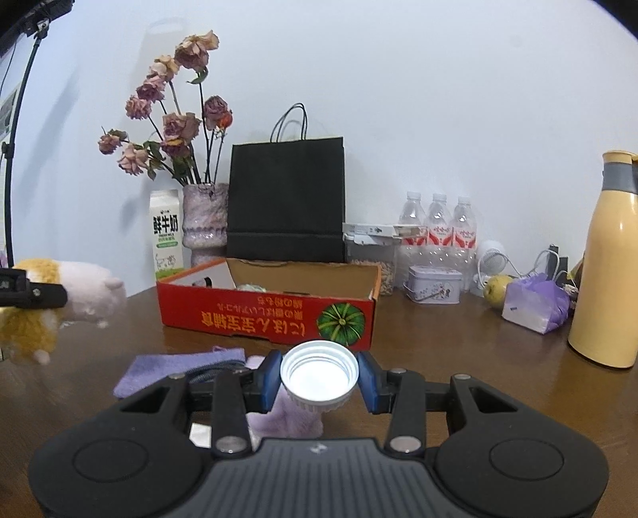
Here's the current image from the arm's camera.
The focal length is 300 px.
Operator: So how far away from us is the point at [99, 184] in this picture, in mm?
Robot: 764 mm
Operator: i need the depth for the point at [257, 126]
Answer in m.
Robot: 0.659 m
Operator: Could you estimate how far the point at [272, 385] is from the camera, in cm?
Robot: 10.8 cm
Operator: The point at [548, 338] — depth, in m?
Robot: 0.371 m
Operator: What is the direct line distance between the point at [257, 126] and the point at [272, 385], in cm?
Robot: 72.2 cm
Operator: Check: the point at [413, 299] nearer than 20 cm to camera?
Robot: Nope
